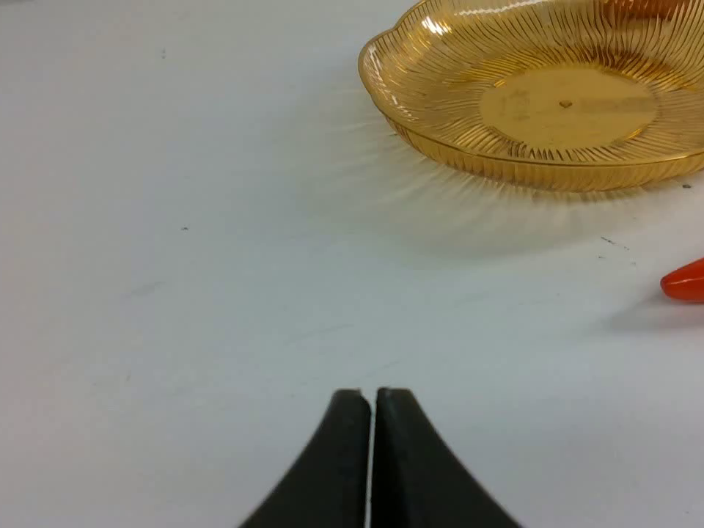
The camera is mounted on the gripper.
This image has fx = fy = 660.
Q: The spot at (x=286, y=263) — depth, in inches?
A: 13.4 in.
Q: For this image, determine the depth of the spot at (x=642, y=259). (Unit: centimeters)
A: 31.3 cm.
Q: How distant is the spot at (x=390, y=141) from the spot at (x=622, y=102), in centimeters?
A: 14.3 cm.
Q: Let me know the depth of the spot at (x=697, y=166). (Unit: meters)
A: 0.323 m.
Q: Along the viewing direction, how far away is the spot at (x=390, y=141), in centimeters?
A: 41.4 cm.
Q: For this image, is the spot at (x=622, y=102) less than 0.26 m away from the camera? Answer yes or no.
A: No.
